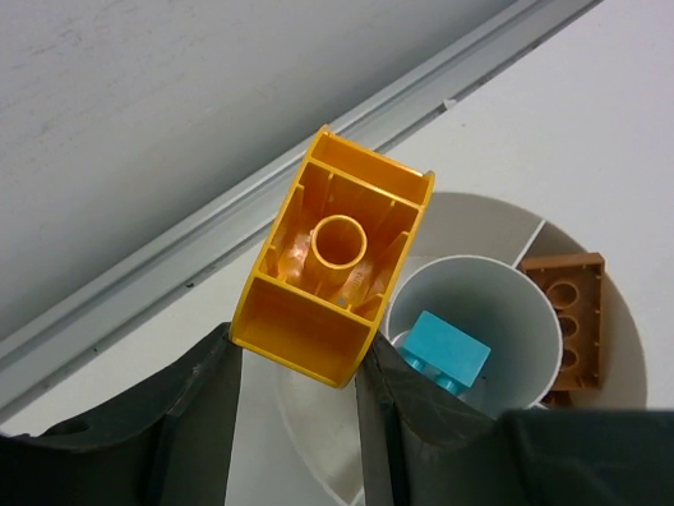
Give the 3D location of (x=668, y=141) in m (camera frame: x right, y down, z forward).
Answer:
(0.228, -0.077, 0.354)

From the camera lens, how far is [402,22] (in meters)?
0.387

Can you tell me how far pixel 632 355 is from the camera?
0.202 m

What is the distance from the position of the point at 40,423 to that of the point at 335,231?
0.248 meters

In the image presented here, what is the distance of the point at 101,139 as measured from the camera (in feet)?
0.930

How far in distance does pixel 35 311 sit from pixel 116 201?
10.0 centimetres

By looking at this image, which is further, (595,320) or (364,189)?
(595,320)

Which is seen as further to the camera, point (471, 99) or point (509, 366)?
point (471, 99)

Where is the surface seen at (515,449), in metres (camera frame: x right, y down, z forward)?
(0.013, 0.014, 0.036)

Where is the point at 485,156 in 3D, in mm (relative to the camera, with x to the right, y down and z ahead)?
(102, -66, 350)

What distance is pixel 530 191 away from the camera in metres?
0.338

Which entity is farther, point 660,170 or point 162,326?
point 660,170

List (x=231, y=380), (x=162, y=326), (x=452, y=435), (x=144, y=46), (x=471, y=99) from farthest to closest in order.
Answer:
(x=471, y=99)
(x=162, y=326)
(x=144, y=46)
(x=231, y=380)
(x=452, y=435)

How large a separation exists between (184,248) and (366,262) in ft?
0.759

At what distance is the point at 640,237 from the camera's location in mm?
323

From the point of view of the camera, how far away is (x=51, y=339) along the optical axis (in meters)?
0.317

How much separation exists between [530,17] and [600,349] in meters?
0.325

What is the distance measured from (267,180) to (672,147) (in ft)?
0.922

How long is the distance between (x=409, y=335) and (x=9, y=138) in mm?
219

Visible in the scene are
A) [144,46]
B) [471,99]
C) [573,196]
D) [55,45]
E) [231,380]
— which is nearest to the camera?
[231,380]

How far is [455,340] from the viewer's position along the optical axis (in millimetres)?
202

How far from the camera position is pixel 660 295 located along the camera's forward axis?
306mm

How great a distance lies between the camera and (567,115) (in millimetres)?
365
